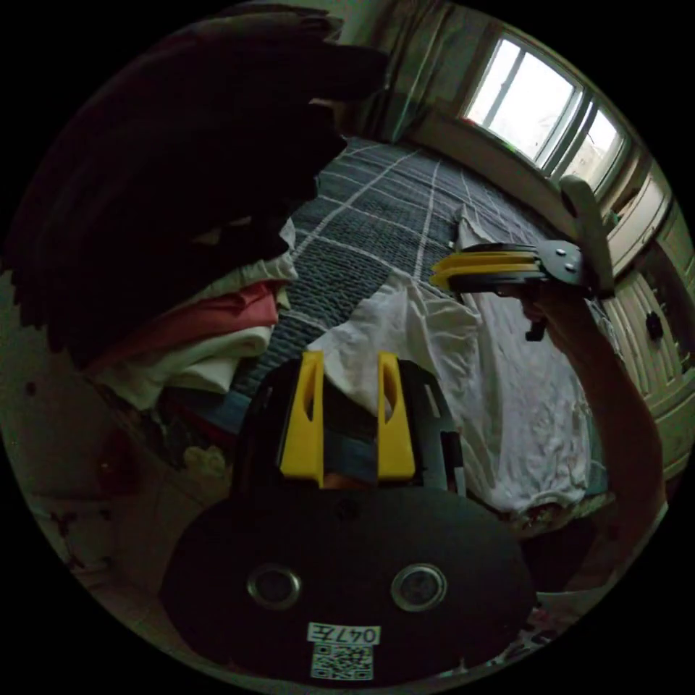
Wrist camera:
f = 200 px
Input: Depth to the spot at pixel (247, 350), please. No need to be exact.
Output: 20 cm
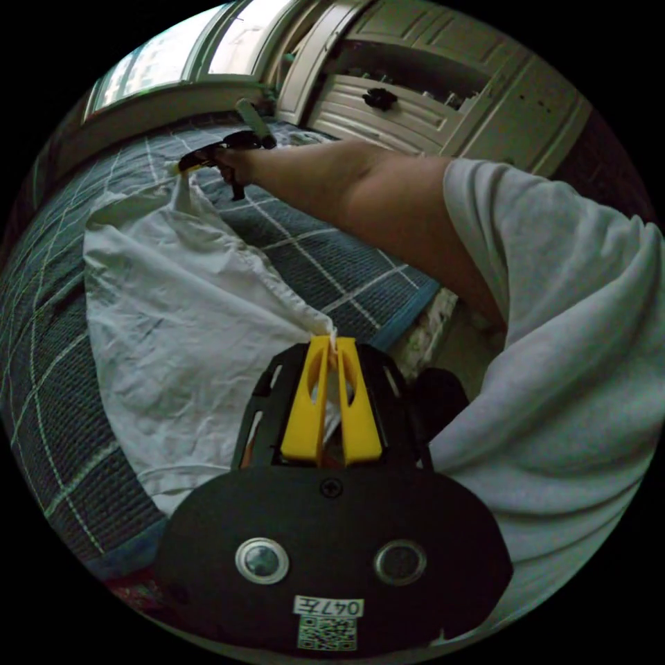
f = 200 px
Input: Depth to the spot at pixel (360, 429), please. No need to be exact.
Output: 7 cm
